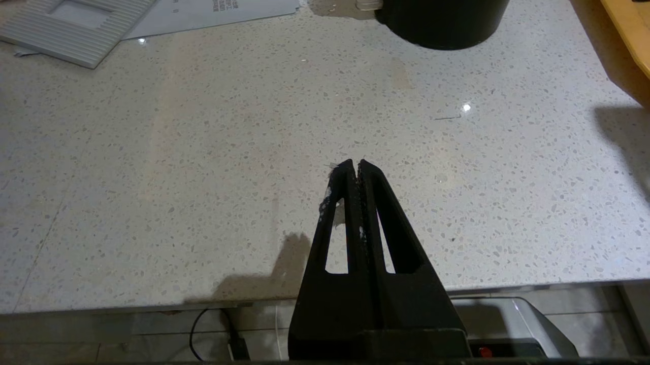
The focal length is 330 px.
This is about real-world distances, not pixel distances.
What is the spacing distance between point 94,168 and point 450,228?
300 mm

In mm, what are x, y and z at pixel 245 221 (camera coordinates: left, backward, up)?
(62, -259, -29)

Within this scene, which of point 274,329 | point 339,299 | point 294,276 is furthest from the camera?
point 274,329

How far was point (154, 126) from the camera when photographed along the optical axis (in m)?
0.302

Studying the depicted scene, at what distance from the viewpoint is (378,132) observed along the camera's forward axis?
294 millimetres

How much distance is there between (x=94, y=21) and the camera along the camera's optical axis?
0.361 meters

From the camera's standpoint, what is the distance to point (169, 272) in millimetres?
242

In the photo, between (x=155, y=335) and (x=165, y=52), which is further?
(x=155, y=335)

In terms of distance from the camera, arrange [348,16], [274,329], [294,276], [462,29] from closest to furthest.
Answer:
[294,276], [462,29], [348,16], [274,329]

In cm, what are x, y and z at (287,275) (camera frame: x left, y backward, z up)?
(2.7, -24.0, -6.6)

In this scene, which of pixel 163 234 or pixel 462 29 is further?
pixel 462 29

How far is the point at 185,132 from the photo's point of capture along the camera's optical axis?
29.8 centimetres

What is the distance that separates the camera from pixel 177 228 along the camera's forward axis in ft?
0.845

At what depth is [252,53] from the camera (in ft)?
1.117

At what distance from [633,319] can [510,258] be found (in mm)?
1089

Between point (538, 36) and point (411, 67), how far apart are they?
0.478ft

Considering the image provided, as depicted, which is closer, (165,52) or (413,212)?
(413,212)

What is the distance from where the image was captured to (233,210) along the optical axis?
263mm

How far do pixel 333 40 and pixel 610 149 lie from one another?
27.4 cm

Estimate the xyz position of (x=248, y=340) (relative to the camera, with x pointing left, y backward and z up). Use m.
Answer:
(0.227, -0.981, -0.463)

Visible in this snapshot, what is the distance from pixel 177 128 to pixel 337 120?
0.479 feet

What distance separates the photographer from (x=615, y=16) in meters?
0.318

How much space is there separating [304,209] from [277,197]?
25 mm
